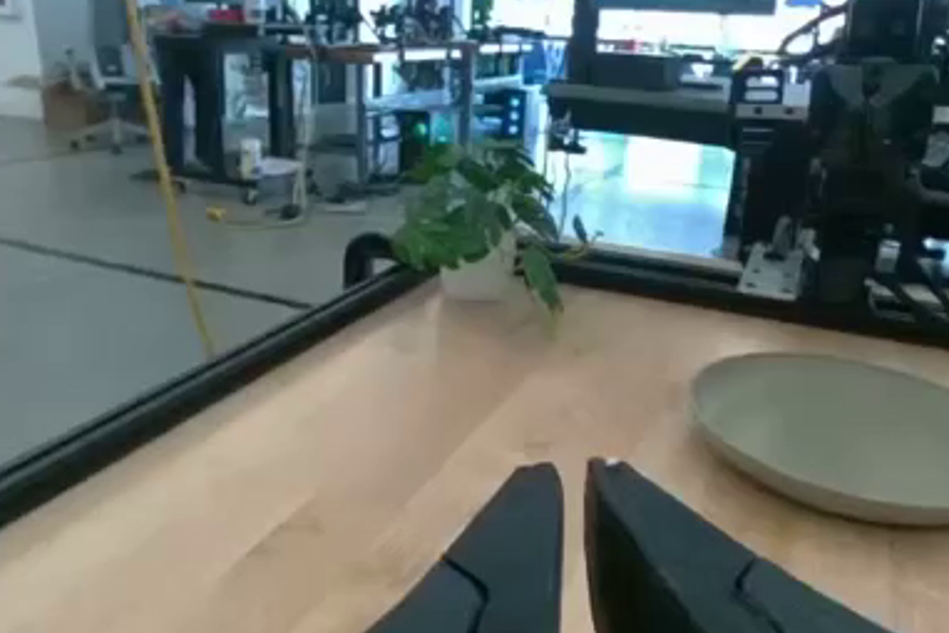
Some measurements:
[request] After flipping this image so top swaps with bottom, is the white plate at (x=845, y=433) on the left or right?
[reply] right
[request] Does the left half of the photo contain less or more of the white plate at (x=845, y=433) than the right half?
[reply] less
